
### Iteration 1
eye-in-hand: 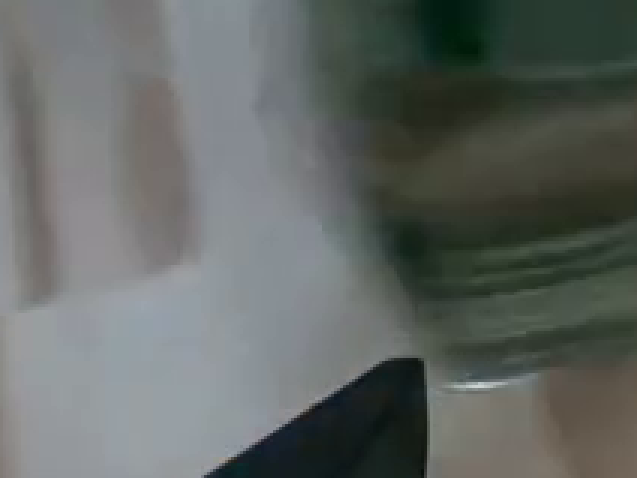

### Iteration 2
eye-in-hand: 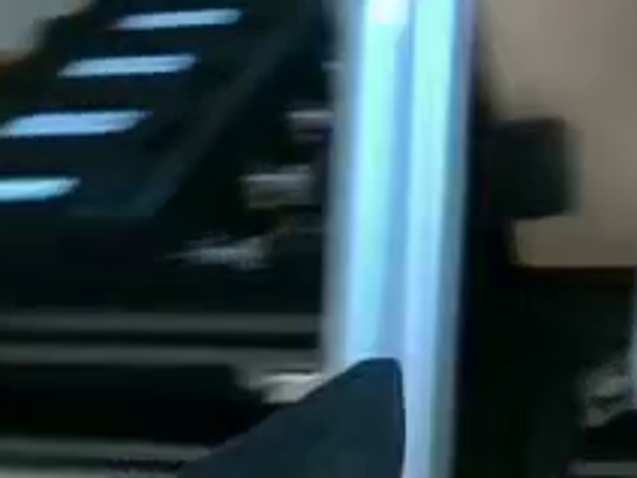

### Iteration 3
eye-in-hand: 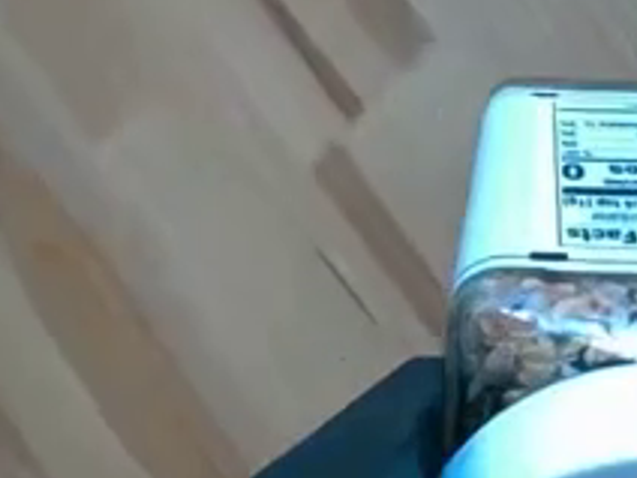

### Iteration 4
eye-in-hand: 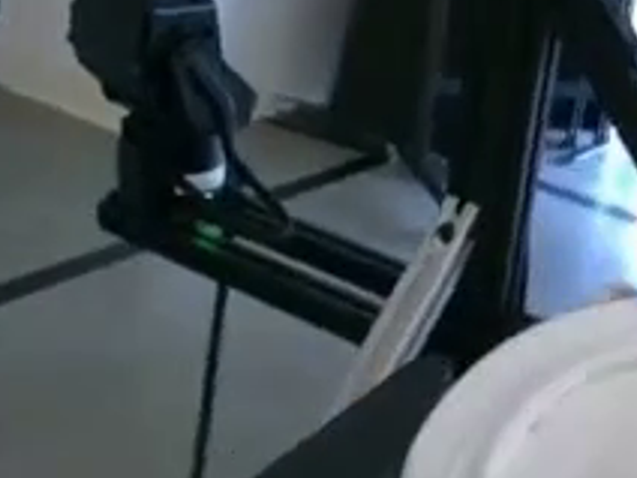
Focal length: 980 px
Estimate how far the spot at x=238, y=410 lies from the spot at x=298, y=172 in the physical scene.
46.6 in.
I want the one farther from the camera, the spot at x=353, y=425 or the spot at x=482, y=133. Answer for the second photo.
The spot at x=482, y=133.
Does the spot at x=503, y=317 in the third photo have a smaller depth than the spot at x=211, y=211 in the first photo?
Yes.
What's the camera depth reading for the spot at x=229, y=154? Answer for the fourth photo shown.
25.8 in.
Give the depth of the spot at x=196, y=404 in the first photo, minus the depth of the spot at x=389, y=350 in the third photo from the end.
-2.0 in.
